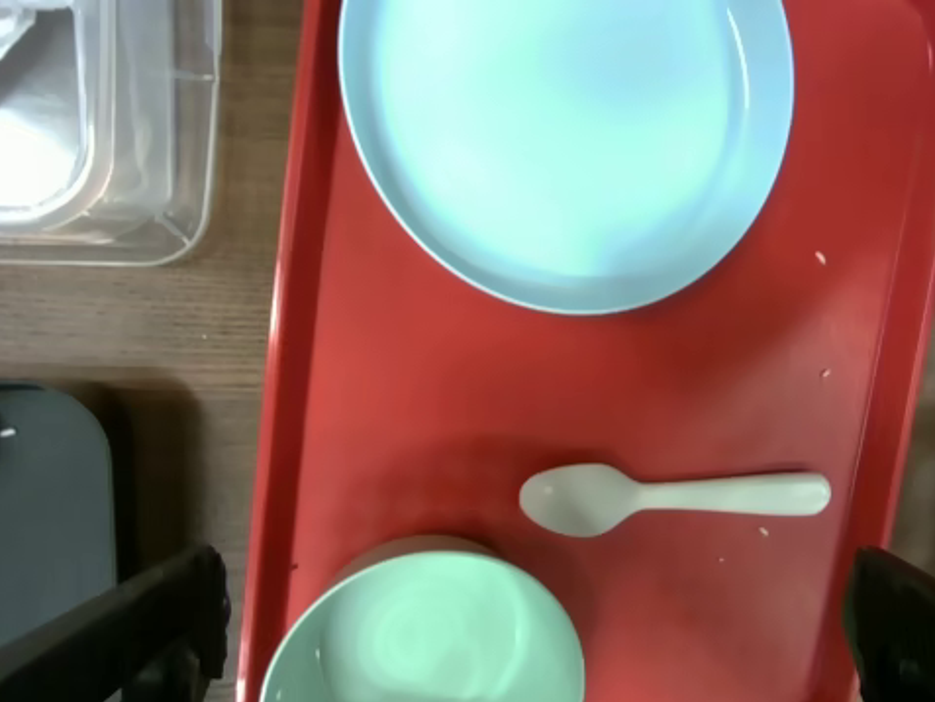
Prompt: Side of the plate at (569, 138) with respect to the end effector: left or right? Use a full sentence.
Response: The side of the gripper that the plate at (569, 138) is on is the right.

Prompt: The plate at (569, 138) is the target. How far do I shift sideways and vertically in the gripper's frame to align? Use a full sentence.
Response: The in-plane displacement from the gripper axis to the plate at (569, 138) amounts to 0.013 m right and 0.037 m up.

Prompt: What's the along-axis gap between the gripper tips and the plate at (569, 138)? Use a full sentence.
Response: Moving straight along its axis, the tool tip reaches the level of the plate at (569, 138) after 0.206 m.

